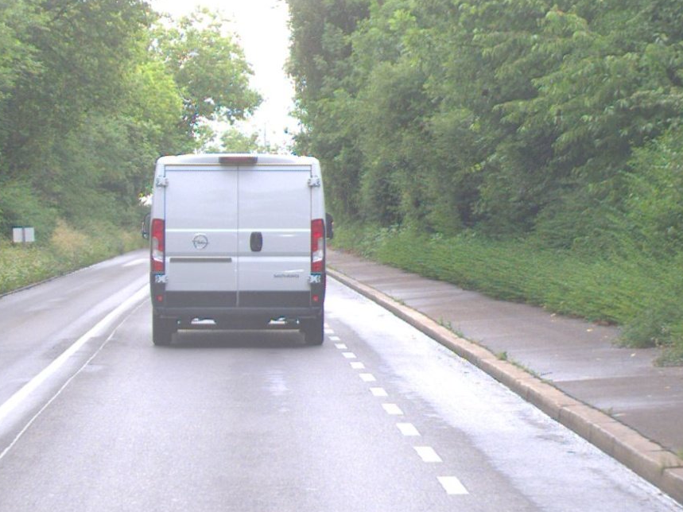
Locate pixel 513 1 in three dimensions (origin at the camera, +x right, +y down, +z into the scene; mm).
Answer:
(2722, -4023, 43335)

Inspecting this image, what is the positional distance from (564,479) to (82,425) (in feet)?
15.6

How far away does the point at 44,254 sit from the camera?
239ft

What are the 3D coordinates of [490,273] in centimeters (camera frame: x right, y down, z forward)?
(253, 30, 4652)

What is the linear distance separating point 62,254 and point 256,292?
4709 cm

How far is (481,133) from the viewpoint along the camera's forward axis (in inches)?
2028

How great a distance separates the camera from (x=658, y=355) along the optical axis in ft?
86.9

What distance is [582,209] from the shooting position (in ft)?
138

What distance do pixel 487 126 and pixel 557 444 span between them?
1291 inches

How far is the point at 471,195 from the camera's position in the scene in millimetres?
62149

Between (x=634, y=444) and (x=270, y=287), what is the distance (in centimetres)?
1301

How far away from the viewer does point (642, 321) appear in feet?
98.8

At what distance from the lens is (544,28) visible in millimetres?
42242

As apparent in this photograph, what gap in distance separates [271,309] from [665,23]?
810 cm

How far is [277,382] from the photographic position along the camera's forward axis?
25398 mm

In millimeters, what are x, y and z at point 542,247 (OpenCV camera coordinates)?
(3351, -135, 45483)

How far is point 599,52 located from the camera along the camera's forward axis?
126 feet
